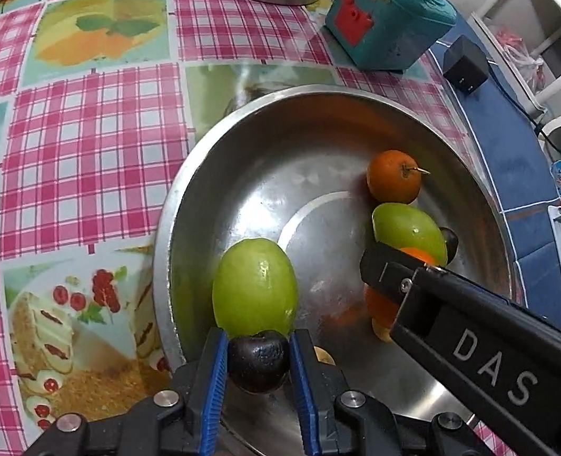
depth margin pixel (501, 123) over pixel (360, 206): 104 millimetres
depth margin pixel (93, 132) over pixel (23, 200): 23 millimetres
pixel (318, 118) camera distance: 191 millimetres
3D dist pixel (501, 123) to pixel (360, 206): 263 millimetres
